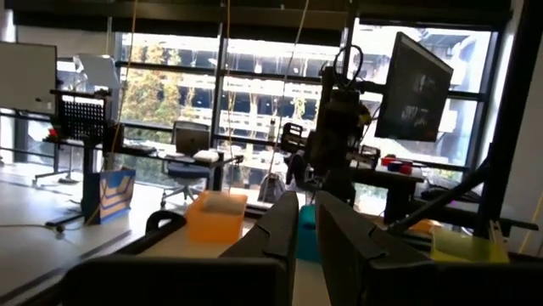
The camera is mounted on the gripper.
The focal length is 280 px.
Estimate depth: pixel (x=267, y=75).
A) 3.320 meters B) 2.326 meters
A)
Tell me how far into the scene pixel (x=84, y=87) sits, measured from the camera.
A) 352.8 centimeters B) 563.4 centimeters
A)
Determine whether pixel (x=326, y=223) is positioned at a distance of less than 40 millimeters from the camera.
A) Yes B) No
B)
